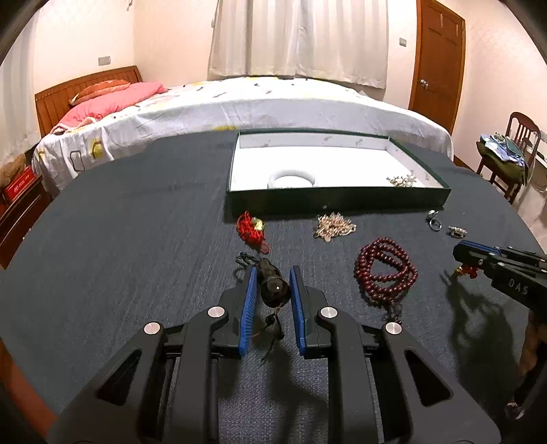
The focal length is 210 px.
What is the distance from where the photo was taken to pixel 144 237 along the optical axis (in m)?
0.208

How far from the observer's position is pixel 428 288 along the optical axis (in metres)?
0.158

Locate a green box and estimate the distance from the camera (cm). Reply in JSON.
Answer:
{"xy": [335, 201], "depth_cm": 23.5}

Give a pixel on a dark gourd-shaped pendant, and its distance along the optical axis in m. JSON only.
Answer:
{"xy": [272, 289], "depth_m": 0.105}

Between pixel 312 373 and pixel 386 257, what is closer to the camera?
pixel 312 373

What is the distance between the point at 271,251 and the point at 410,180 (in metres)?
0.249

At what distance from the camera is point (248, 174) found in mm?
310

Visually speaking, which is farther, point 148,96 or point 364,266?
point 148,96

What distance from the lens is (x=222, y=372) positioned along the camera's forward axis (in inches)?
4.48

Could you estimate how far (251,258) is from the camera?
0.169m

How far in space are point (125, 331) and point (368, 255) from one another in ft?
0.759

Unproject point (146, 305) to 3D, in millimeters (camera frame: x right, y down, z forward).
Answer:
(-111, 73, 147)

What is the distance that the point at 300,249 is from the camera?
0.663 feet

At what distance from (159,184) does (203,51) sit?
1.966 metres

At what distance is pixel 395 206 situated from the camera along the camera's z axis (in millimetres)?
247

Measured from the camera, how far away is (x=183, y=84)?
63.92 inches

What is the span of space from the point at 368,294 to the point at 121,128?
0.845m

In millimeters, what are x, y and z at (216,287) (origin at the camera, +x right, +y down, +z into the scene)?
(-48, 57, 167)

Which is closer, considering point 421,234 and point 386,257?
point 386,257
